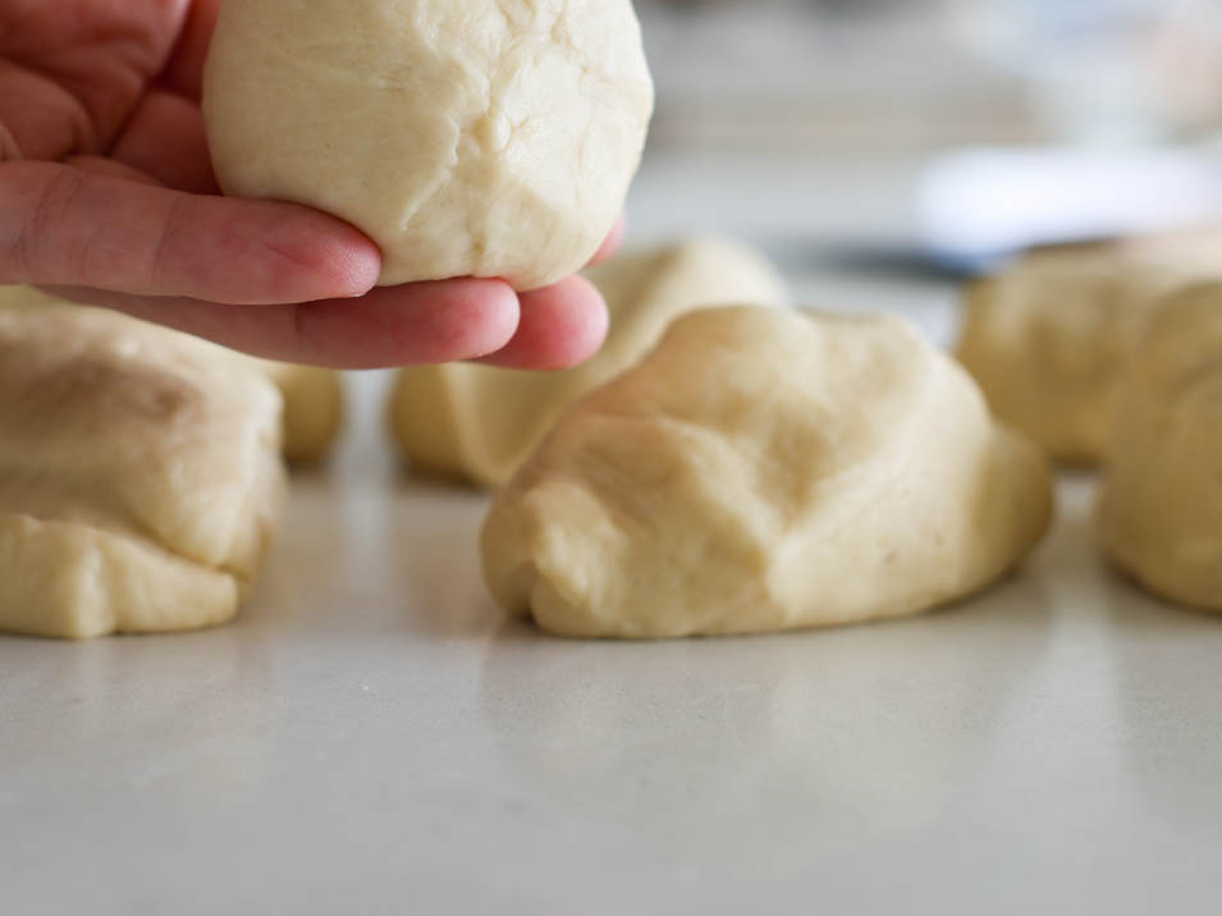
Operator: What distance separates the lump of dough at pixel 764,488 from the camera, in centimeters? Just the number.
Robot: 39.2
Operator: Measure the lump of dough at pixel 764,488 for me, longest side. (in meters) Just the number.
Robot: 0.080
